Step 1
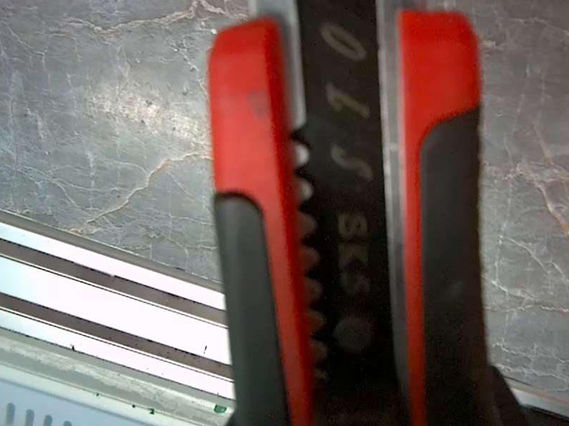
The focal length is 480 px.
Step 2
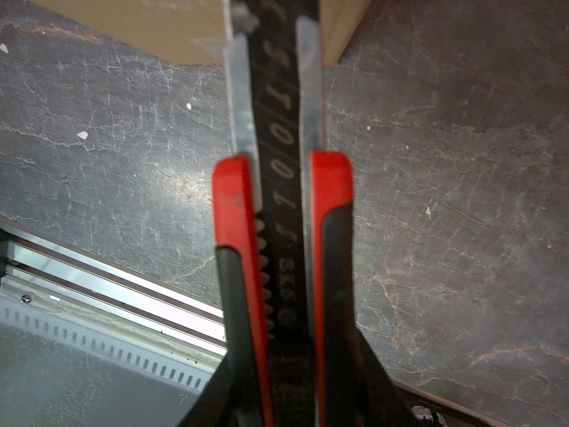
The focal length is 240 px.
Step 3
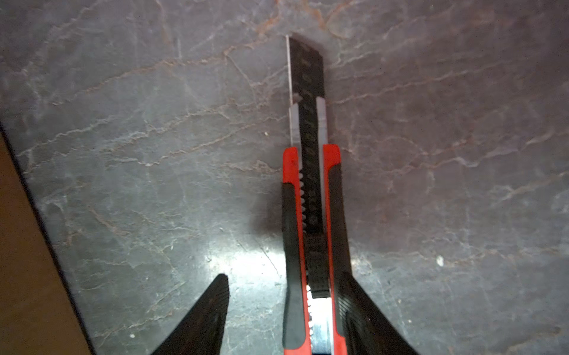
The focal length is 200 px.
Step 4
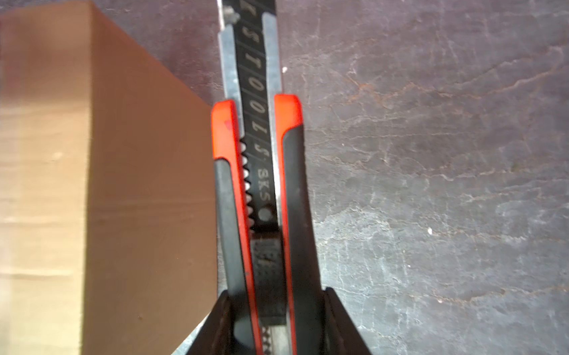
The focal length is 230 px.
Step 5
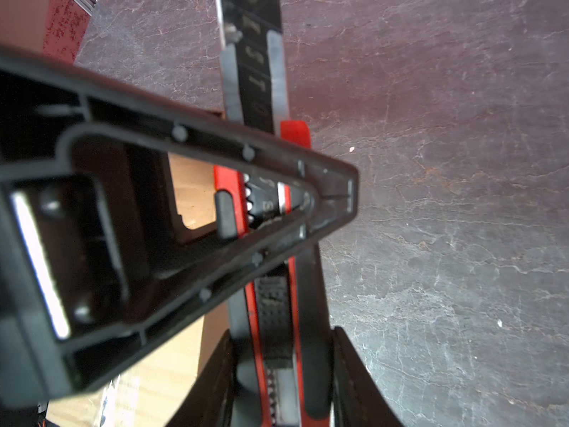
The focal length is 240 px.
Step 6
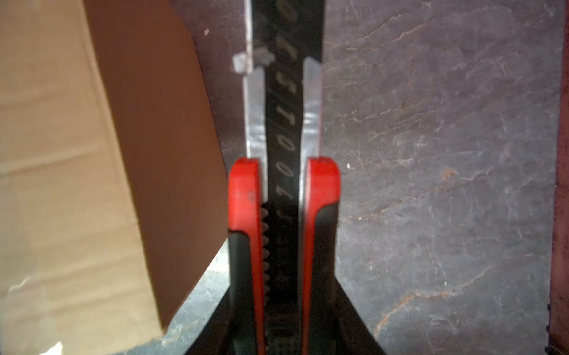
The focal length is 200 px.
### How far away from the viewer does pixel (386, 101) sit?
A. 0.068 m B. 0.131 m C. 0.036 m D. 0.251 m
D

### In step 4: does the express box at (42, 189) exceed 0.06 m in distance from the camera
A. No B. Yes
B

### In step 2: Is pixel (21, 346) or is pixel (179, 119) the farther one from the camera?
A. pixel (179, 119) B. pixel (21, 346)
B

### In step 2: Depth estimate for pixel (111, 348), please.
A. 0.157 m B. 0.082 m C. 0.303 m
C

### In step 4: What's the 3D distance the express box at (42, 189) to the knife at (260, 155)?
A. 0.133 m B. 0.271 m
A

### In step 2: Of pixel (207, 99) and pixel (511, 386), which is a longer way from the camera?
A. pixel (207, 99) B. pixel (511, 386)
B

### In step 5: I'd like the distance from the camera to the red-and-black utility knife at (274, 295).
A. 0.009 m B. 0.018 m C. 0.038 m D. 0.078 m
D

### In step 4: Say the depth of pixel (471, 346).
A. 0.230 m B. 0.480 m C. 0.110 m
A

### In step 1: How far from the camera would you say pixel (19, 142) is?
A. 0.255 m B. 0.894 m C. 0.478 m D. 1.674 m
A

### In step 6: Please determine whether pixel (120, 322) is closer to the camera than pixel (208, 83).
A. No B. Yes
B

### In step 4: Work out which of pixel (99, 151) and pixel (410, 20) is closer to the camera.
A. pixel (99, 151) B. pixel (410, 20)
A

